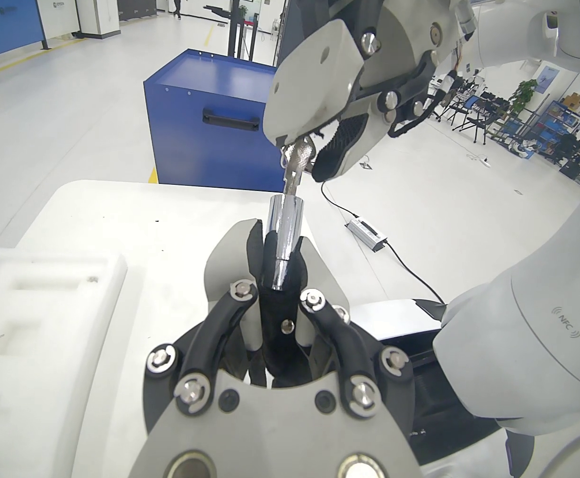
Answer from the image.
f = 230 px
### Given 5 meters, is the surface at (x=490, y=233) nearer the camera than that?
Yes

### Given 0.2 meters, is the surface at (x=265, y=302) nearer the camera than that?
Yes

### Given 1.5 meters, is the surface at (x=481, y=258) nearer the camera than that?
No

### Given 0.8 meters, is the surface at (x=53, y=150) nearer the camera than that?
No

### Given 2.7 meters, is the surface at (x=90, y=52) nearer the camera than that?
No

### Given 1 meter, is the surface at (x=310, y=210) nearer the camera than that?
No

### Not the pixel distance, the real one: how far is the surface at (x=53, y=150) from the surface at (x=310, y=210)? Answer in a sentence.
The Euclidean distance from the surface at (x=53, y=150) to the surface at (x=310, y=210) measures 1.92 meters.

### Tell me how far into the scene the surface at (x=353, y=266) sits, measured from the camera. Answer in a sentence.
The distance between the camera and the surface at (x=353, y=266) comes out to 1.42 meters.

